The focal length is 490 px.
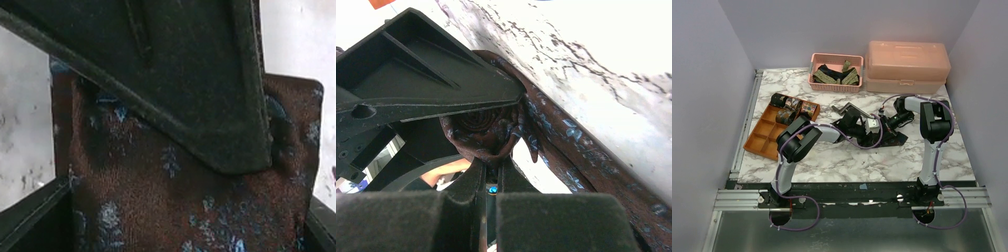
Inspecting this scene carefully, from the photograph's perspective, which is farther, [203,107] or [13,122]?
[13,122]

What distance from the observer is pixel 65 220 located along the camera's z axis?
11.6cm

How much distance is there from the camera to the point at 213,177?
0.112 meters

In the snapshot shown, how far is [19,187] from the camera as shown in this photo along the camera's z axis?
6.10 inches

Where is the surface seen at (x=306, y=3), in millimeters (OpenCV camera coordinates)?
(51, -45, 179)

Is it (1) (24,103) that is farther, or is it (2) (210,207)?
(1) (24,103)

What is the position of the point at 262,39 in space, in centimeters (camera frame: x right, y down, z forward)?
(3.4, -3.1, 17.4)

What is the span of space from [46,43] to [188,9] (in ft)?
0.097

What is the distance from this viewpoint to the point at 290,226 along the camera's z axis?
3.92 inches

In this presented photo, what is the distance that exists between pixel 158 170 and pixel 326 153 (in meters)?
0.078

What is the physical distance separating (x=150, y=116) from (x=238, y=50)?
24 millimetres

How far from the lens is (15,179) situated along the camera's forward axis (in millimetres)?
155

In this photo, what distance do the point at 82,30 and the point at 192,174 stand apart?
40 mm

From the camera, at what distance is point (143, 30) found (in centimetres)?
10.0

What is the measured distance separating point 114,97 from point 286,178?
0.043 metres

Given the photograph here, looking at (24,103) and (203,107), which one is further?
(24,103)

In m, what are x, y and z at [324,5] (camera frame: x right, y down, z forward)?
(0.058, -0.045, 0.179)

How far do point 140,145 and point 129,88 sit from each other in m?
0.015

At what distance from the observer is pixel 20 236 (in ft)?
0.315

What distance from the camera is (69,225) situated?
0.117 meters

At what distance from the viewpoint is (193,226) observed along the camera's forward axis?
10.9cm
